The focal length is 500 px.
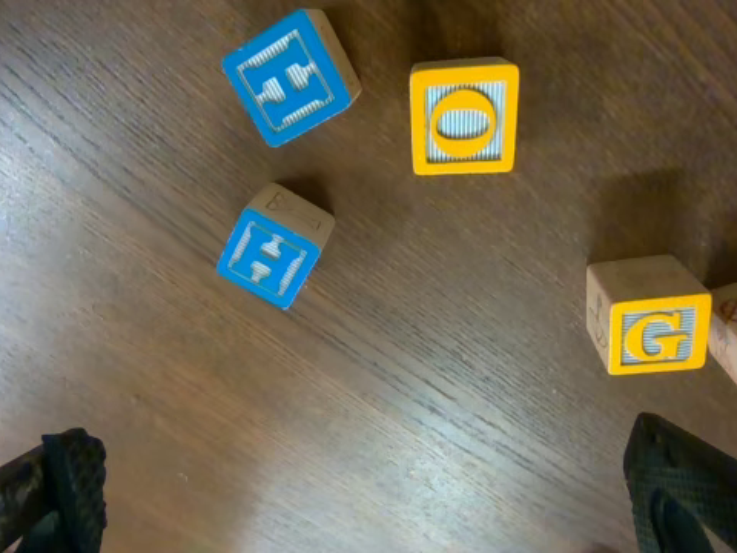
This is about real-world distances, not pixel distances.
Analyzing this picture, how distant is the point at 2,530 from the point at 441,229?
160mm

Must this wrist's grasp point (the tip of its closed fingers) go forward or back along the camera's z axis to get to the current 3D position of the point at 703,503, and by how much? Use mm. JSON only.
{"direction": "back", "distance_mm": 26}

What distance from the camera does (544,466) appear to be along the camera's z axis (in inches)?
9.63

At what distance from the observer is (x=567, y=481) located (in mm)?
248

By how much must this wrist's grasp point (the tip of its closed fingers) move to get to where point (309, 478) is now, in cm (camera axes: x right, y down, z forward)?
(-2.8, 7.6, 17.3)

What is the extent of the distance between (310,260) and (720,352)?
15.3 centimetres

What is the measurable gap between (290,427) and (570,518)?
152 millimetres

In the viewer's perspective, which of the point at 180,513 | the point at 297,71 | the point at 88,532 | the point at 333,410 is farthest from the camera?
the point at 180,513

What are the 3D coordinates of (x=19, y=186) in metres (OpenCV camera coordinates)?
(-0.150, -0.039, 0.207)

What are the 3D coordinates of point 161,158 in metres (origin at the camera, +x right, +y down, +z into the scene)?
(-0.082, -0.047, 0.194)

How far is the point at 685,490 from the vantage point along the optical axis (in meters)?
0.07

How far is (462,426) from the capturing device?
0.24m

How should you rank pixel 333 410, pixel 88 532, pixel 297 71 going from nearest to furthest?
pixel 88 532 < pixel 297 71 < pixel 333 410

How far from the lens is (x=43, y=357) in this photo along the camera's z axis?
0.824ft

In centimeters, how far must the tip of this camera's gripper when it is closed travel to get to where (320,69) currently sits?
10.5

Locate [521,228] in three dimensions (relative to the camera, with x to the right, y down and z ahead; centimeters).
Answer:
(5.8, -1.8, 19.1)

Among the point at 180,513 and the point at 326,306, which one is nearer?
the point at 326,306

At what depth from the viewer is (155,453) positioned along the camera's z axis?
27.4cm

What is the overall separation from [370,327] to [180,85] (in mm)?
123

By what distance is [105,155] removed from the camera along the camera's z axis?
7.72 inches

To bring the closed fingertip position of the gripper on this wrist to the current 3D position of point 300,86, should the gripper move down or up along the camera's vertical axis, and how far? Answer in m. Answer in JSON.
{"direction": "up", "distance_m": 0.089}

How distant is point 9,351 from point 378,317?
0.20 metres

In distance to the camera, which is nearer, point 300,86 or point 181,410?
point 300,86

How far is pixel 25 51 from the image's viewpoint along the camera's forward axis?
181 millimetres

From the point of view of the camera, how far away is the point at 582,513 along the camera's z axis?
10.11 inches

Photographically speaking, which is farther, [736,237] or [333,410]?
[333,410]

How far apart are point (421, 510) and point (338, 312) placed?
129mm
